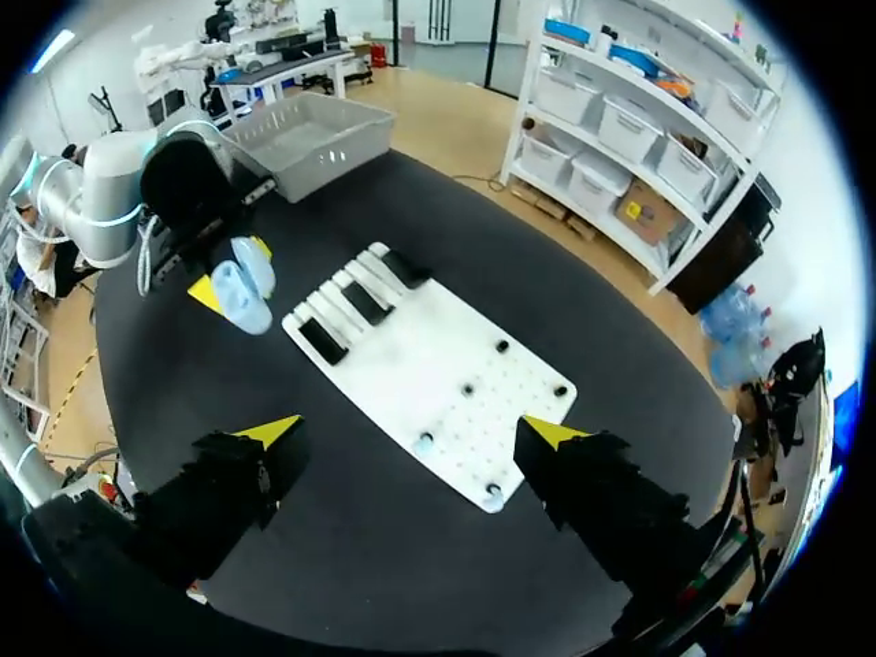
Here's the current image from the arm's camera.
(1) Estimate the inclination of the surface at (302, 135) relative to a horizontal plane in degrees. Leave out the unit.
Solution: 3
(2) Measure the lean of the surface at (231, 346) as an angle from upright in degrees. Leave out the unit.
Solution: 90
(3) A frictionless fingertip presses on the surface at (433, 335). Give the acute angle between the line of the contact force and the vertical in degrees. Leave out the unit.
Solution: 1
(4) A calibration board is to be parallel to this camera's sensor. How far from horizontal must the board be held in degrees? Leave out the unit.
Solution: 26
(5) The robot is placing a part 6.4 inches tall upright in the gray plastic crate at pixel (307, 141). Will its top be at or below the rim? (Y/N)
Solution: N.
